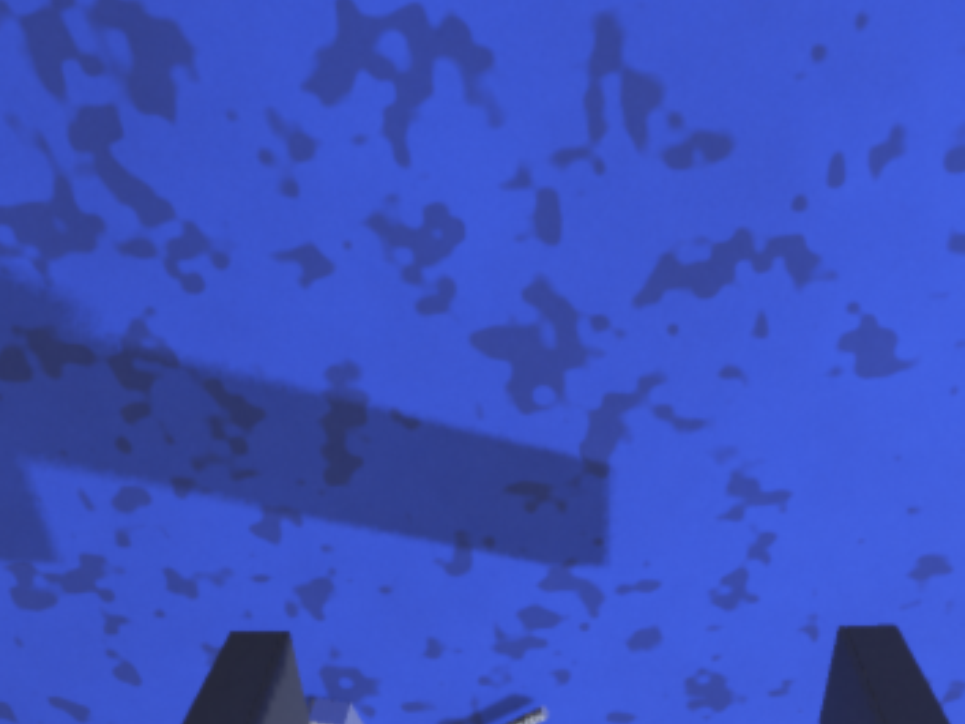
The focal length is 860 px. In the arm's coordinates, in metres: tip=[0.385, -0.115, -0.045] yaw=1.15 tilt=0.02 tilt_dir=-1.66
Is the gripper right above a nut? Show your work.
Nut: pixel (332, 719)
Spot straight below the gripper: (566, 567)
Gap right in the picture ≈ -0.049 m
Gap up in the picture ≈ -0.036 m
Picture right, in the arm's axes = (cos(yaw), sin(yaw)) = (cos(1.15), sin(1.15)) = (0.408, 0.913)
Picture up, in the arm's axes = (-sin(yaw), cos(yaw)) = (-0.913, 0.408)
Move = gap right · picture right + gap up · picture up = -0.049 · (0.408, 0.913) + (-0.036) · (-0.913, 0.408) = (0.013, -0.059) m
New position = tip + move = (0.385, -0.115) + (0.013, -0.059) = (0.398, -0.174) m
Distance to move = √(0.013² + (-0.059)²) = 0.060 m
Lined up (within 0.02 m)? 0.060 ≥ 0.02, so no
